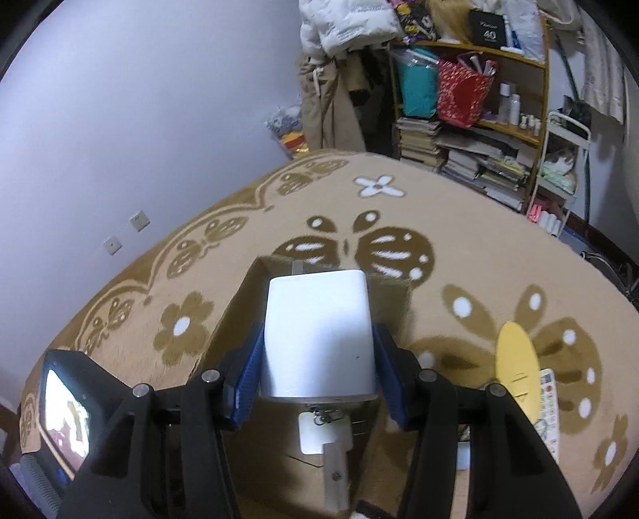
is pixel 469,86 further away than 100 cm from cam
Nope.
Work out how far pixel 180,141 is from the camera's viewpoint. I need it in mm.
About 953 mm.
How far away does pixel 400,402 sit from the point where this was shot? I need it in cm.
Approximately 6.8 cm.
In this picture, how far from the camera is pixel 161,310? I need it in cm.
Close to 35.1 cm.
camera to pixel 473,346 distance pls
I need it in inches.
It's about 9.1 in away.
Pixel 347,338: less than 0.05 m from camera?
Nope.
